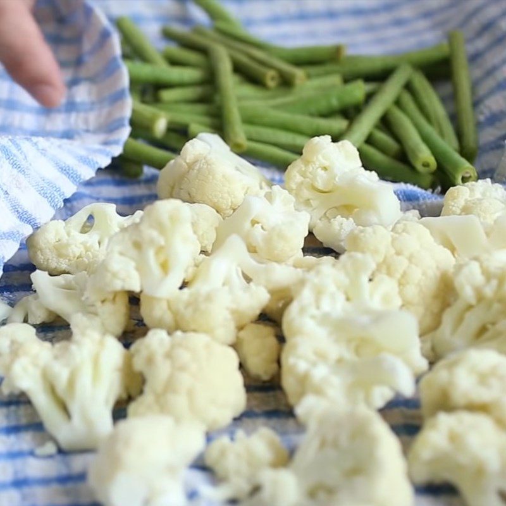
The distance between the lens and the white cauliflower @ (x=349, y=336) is 40.0 cm.
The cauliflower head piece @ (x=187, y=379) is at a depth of 38.5 cm.
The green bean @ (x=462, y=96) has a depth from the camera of 62.9 cm.
